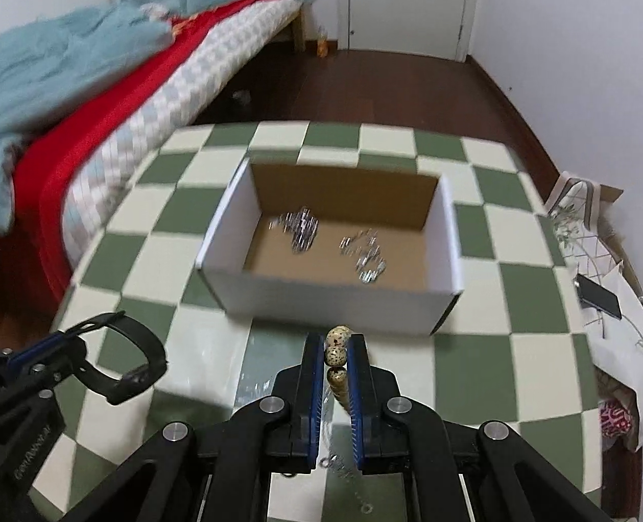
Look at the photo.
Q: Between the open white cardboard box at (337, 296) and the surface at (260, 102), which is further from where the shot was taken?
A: the surface at (260, 102)
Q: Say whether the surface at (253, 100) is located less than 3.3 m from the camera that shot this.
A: yes
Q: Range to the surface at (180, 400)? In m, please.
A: 0.211 m
